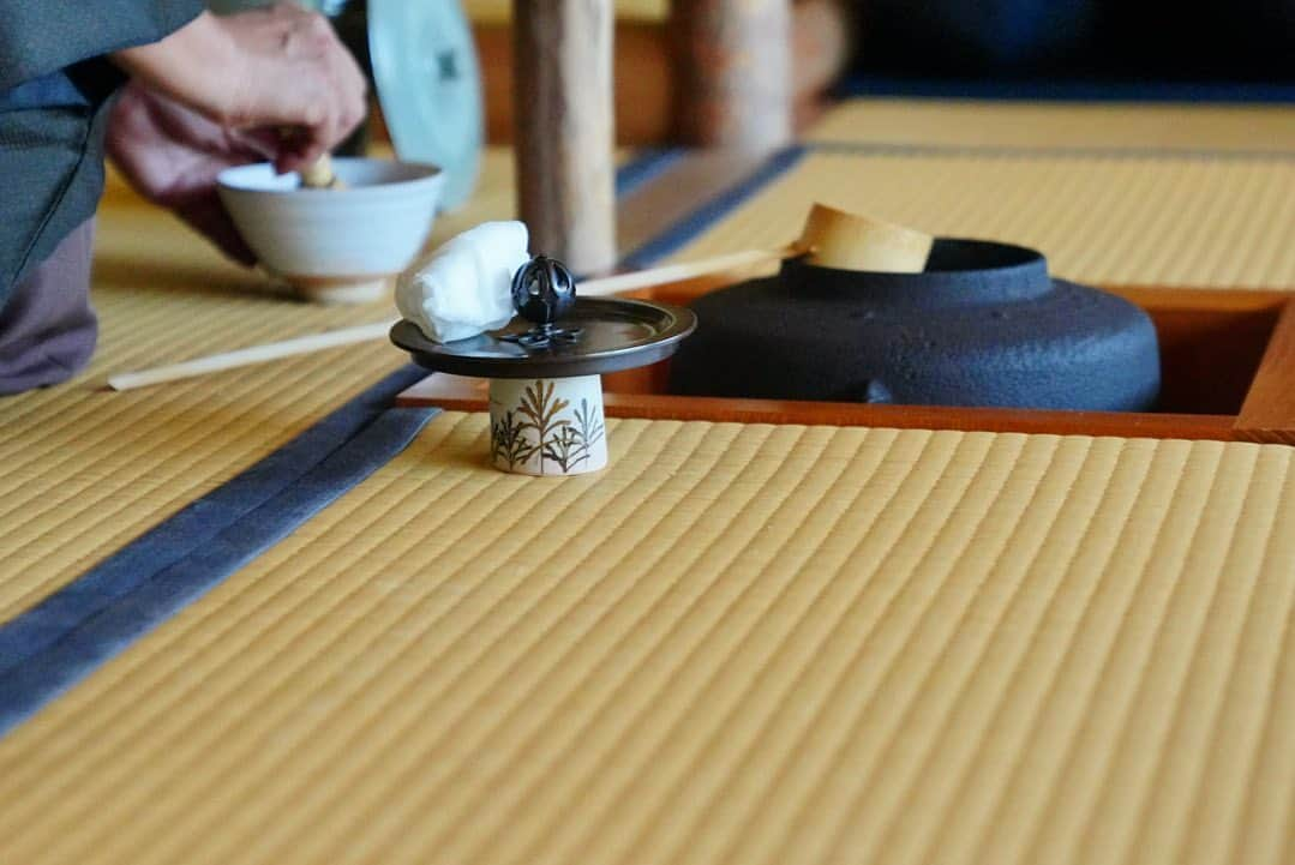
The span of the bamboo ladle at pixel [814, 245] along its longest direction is 1.3ft.
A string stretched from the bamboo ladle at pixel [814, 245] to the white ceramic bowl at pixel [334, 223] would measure 0.9ft.
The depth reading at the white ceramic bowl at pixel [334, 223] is 4.5ft.
